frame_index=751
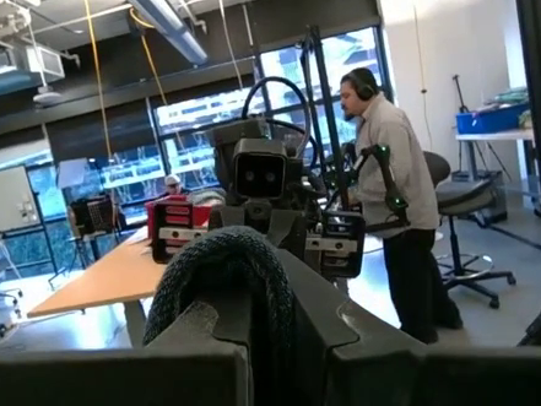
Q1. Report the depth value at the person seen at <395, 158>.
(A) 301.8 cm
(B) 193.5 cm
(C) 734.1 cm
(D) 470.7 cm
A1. B

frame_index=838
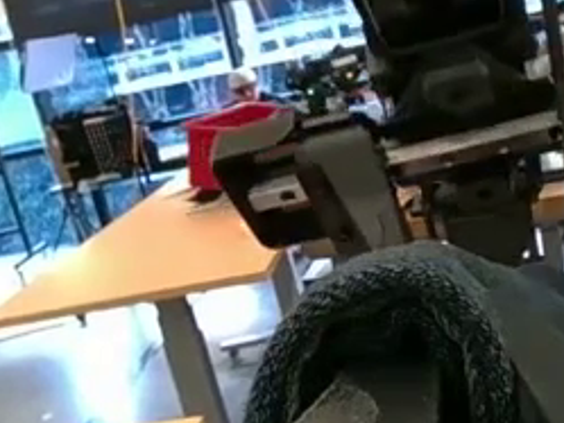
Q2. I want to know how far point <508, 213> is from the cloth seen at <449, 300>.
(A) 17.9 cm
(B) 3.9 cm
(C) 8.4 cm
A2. A

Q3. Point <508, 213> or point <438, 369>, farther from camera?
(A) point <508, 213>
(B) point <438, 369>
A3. A

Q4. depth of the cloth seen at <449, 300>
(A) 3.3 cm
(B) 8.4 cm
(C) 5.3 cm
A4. B

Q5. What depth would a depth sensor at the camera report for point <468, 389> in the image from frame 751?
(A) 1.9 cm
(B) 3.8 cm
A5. B

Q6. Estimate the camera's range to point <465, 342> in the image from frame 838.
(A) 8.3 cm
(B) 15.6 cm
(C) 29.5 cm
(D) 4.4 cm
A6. A

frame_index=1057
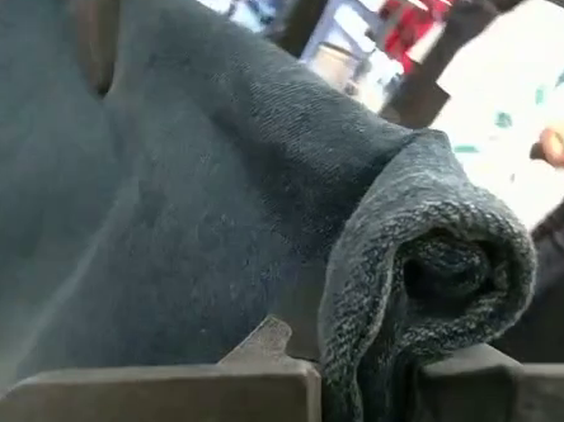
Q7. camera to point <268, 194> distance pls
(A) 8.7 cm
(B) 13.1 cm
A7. B

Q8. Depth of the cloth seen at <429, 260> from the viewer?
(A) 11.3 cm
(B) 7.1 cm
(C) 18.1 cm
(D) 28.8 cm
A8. B

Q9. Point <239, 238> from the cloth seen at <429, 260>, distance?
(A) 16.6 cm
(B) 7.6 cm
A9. B

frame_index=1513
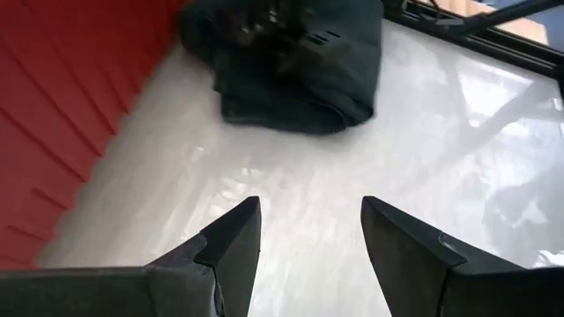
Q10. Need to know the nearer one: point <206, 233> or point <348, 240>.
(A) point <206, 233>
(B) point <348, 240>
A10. A

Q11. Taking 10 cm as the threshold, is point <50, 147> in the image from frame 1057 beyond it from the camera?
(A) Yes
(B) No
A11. A

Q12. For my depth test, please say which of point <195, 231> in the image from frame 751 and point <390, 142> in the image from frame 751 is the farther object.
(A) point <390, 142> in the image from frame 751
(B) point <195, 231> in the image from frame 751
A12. A

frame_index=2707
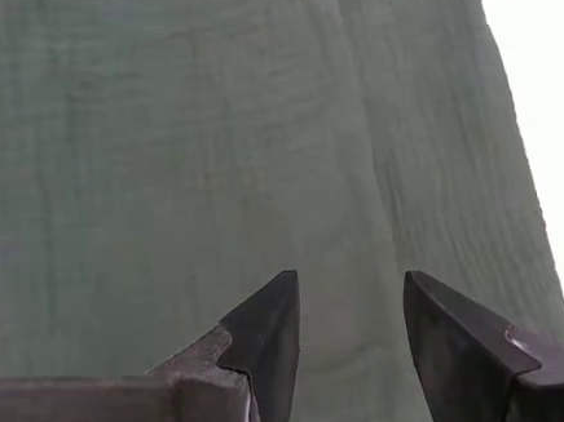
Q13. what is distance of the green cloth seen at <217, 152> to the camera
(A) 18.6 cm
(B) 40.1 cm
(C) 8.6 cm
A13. A

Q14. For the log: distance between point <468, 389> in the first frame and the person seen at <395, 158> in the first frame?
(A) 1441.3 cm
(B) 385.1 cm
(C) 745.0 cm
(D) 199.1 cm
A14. D

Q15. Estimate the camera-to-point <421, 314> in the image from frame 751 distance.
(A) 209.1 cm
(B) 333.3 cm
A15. A

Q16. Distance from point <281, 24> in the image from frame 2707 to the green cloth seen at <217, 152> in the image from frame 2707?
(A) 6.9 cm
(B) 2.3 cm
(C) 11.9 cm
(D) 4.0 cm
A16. A

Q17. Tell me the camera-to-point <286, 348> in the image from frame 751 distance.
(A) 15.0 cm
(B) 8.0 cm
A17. B

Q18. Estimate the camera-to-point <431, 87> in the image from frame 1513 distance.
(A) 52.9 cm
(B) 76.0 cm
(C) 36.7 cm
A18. A

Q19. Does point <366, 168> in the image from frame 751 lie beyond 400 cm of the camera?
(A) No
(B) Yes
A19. A

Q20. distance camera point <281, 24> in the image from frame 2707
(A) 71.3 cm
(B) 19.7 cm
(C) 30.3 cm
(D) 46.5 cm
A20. B

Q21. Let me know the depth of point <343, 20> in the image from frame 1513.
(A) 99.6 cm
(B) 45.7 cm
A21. B

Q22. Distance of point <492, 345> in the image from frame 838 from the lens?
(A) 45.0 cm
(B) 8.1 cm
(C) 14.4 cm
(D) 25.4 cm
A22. B

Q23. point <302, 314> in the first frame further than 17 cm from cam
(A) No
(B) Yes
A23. A

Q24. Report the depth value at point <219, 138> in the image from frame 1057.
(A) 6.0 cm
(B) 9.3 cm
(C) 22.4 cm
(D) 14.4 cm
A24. D

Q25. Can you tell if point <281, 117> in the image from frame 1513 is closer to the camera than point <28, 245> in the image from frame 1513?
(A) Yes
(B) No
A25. B

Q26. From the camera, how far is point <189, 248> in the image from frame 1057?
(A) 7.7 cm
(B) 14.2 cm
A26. B

